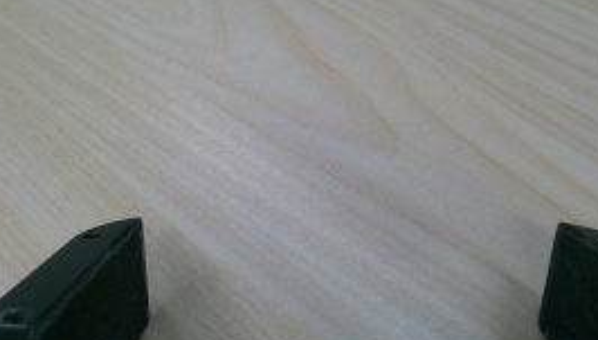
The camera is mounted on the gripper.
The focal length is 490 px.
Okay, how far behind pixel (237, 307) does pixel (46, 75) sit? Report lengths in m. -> Depth difference is 0.03 metres.
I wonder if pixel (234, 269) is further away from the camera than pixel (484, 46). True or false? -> false
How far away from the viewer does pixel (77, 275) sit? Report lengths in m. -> 0.06 metres.
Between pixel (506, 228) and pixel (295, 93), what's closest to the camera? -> It's pixel (506, 228).
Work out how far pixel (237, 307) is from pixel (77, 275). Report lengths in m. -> About 0.04 metres, straight-line.
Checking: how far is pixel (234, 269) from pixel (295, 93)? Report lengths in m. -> I get 0.05 metres.
